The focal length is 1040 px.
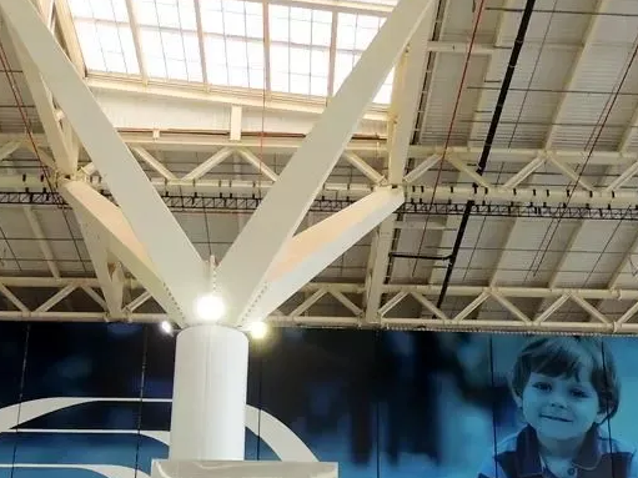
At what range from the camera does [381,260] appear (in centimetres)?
2344

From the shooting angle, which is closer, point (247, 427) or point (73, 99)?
point (73, 99)

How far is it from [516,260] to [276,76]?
325 inches

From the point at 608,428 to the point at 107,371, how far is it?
1235 cm

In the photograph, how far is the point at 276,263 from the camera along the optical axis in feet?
50.0

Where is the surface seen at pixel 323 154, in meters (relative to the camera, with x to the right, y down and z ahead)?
(0.07, -1.10, 13.41)

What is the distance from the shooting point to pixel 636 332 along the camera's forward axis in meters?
26.3

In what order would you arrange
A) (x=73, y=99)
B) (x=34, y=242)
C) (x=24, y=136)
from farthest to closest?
(x=34, y=242) → (x=24, y=136) → (x=73, y=99)

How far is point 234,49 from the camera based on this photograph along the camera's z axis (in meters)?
19.2

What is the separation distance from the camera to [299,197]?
13543 mm

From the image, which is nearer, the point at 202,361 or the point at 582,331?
the point at 202,361

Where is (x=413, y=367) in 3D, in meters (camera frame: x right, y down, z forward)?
(2.37, 3.20, 25.99)

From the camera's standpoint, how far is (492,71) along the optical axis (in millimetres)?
17733

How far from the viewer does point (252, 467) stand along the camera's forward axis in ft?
44.6

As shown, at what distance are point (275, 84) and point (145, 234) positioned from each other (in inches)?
272

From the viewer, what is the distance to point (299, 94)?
20.2m

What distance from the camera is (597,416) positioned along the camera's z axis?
25632 mm

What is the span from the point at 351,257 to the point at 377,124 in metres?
5.73

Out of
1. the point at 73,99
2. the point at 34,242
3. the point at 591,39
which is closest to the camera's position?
the point at 73,99

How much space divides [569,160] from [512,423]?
8.16 meters

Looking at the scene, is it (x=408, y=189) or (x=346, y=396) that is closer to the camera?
(x=408, y=189)

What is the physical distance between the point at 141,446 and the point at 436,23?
1335cm

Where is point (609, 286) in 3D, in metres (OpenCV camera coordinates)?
(7.30, 1.19, 25.94)
